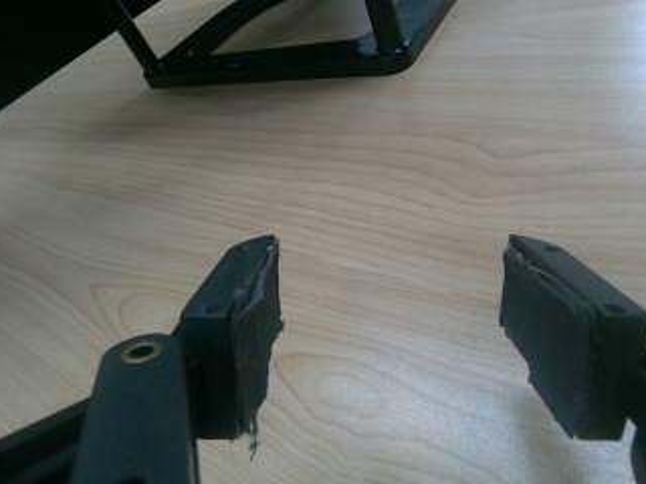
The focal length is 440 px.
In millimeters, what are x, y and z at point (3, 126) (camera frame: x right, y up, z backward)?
(-351, 128, -506)

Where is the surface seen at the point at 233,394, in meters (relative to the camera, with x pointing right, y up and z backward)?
(-0.014, -0.025, -0.072)

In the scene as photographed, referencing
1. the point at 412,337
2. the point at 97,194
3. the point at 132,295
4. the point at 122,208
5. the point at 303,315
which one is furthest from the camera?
the point at 97,194

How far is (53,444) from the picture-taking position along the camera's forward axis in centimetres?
6.5

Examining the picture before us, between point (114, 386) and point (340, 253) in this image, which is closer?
point (114, 386)

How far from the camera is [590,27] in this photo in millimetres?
231

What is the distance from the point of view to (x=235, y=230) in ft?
0.737

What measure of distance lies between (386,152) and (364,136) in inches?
0.88

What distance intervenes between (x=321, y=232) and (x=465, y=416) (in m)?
0.102

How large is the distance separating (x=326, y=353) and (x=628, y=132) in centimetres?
15.3

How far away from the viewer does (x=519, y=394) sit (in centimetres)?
12.3

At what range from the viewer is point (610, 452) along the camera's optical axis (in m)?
0.104

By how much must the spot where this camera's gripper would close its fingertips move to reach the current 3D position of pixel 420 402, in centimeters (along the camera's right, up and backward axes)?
(1.3, -4.3, -2.1)

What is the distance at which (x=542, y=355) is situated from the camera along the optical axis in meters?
0.082

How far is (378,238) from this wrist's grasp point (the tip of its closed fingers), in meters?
0.074

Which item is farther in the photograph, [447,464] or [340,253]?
[340,253]

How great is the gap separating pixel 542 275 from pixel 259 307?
0.054 m

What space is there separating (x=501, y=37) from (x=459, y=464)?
24.2 centimetres

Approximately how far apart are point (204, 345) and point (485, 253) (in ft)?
0.392

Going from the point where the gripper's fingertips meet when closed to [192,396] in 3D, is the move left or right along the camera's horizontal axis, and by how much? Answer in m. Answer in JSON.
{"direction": "left", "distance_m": 0.038}

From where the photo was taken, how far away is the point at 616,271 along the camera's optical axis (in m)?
0.136

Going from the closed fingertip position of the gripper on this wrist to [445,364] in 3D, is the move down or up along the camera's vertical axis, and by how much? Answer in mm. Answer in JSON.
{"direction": "down", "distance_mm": 33}

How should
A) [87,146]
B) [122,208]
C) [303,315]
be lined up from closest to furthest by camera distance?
1. [303,315]
2. [122,208]
3. [87,146]

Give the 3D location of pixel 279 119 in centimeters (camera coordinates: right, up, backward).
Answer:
(-2.7, 7.9, -28.6)

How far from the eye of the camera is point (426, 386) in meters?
0.135

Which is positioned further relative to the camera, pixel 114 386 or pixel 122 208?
pixel 122 208

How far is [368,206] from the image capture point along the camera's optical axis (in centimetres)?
20.0
